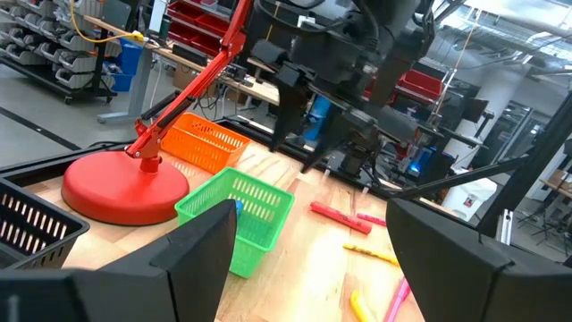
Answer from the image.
Prompt: tcp to the pink marker at pixel (396, 304) along the approach axis, how far
In centimetres, please. Roughly is fine. Leave out the unit.
Response: 20

Prompt: Determine the axial distance between the fingertips and the green bin at pixel (266, 200). In centimetres, please. Roughly is fine. Leave out the unit.
Response: 30

Prompt: Along the gripper's forward direction, how far do the fingertips have left to the black slotted plastic bin at pixel (40, 229) (centimetres)? Roughly is fine. Leave out the unit.
Response: 12

Prompt: Give me the side offset to the black slotted plastic bin at pixel (40, 229), measured from the fingertips. In centimetres, please. Roughly is fine. Leave out the unit. Positive means right.
Response: -23

Prompt: left/right + up/down from the gripper axis to the pink marker at pixel (396, 304)
In centimetres, please. Roughly is fine. Leave out the unit. Use signs: + is right and down.
Response: +13, +25

Prompt: Operator check: the green bin at pixel (266, 200) left or right of TCP?
Response: left

